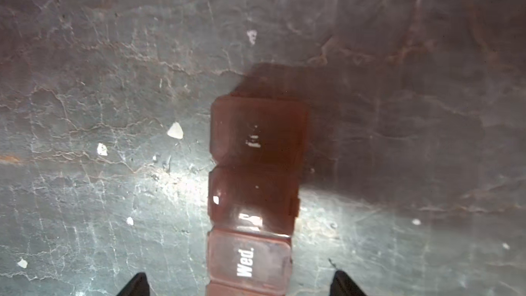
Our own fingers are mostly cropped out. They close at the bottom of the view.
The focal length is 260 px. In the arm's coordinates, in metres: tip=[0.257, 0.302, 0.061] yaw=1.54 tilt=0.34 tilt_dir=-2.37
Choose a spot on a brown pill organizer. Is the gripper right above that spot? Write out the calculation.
Brown pill organizer: at (251, 221)
Going straight down, the gripper lands at: (248, 245)
Gap right in the image ≈ 0.002 m
Gap up in the image ≈ 0.012 m
Image right, in the arm's axes = (cos(yaw), sin(yaw)) = (cos(1.54), sin(1.54)) = (0.031, 1.000)
Image up, in the arm's axes = (-sin(yaw), cos(yaw)) = (-1.000, 0.031)
Move = gap right · image right + gap up · image up = 0.002 · (0.031, 1.000) + 0.012 · (-1.000, 0.031) = (-0.012, 0.002) m
Target = tip + move = (0.257, 0.302) + (-0.012, 0.002) = (0.245, 0.304) m
Distance to move = √((-0.012)² + 0.002²) = 0.012 m
Lined up (within 0.02 m)? 0.012 < 0.02, so yes
